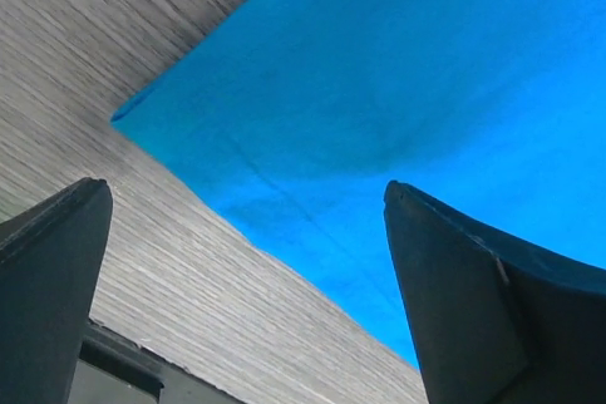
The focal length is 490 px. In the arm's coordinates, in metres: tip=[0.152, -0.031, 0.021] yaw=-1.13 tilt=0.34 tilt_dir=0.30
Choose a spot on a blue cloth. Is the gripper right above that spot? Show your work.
Blue cloth: at (458, 48)
Going straight down, the gripper lands at: (244, 170)
Error right in the picture ≈ 0.060 m
Error up in the picture ≈ 0.041 m
Picture right, in the arm's axes = (cos(yaw), sin(yaw)) = (cos(-1.13), sin(-1.13)) = (0.427, -0.904)
Picture up, in the arm's axes = (-sin(yaw), cos(yaw)) = (0.904, 0.427)
Move = error right × picture right + error up × picture up = 0.060 × (0.427, -0.904) + 0.041 × (0.904, 0.427) = (0.063, -0.037) m
Target = tip + move = (0.152, -0.031) + (0.063, -0.037) = (0.215, -0.068) m
Length of the move = √(0.063² + (-0.037)²) = 0.073 m
Lined up (within 0.02 m)? 0.073 ≥ 0.02, so no
